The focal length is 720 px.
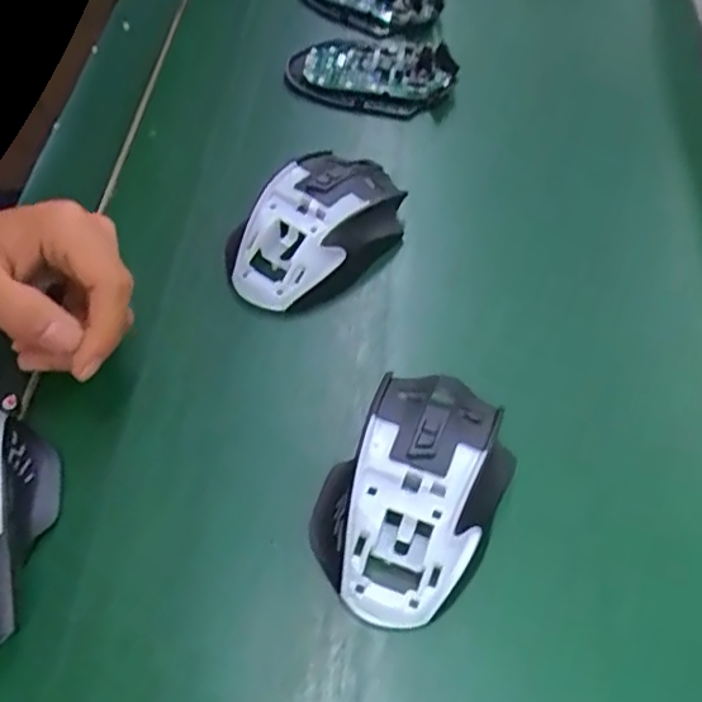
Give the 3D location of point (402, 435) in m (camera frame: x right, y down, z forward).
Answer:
(0.022, 0.037, 0.314)

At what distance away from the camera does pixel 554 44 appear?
43.7 centimetres

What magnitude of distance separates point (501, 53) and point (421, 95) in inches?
4.37

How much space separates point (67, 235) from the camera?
1.065ft

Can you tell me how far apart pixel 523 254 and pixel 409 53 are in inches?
11.66

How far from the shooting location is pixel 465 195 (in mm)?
744

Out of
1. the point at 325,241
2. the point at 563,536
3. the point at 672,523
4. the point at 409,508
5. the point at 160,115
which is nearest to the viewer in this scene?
the point at 409,508

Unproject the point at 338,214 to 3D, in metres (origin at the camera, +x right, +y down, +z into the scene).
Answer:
(-0.006, -0.073, 0.383)

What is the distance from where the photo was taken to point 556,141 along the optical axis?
54.1 cm

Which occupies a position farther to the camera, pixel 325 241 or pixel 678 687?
pixel 678 687

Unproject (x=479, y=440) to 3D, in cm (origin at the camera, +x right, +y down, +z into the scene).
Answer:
(5.6, 3.9, 31.4)

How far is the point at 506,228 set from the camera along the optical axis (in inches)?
28.51

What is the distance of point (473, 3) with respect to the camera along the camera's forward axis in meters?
0.626

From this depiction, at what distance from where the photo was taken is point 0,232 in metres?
0.330

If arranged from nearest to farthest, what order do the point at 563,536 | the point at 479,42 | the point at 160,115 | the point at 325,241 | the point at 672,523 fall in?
1. the point at 325,241
2. the point at 160,115
3. the point at 479,42
4. the point at 672,523
5. the point at 563,536

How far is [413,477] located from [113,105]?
34.9 centimetres

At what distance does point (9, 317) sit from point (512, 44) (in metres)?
0.405

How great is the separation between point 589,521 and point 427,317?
314 mm

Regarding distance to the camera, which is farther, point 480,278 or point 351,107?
point 480,278

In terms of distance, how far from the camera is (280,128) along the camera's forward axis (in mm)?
482

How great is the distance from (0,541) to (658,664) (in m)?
0.458

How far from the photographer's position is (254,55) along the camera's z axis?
0.511 meters

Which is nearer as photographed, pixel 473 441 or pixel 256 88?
pixel 473 441
